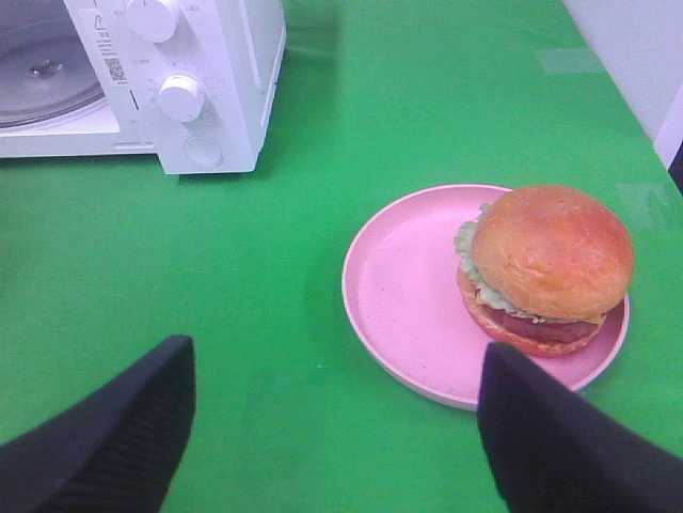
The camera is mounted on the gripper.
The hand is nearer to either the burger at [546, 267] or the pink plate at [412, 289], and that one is the burger.
